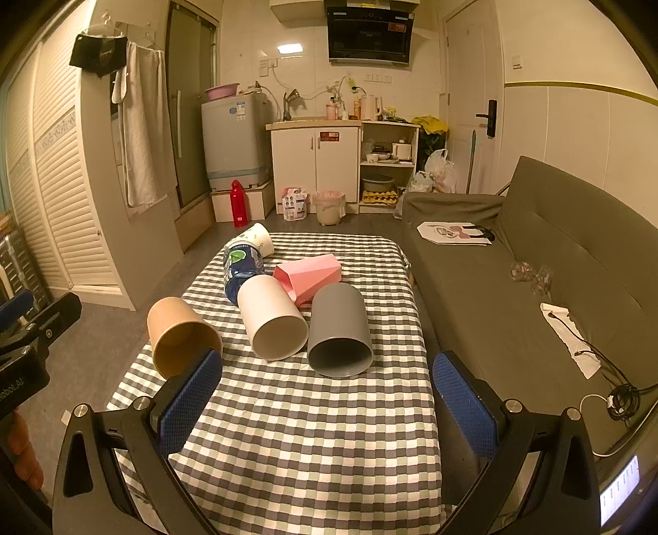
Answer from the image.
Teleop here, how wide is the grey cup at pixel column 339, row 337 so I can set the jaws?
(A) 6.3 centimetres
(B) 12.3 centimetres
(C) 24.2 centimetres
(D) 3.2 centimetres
(A) 6.3 centimetres
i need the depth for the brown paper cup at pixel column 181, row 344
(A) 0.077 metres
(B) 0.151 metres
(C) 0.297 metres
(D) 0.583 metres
(C) 0.297 metres
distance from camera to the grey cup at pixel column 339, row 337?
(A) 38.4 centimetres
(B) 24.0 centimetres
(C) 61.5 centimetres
(B) 24.0 centimetres
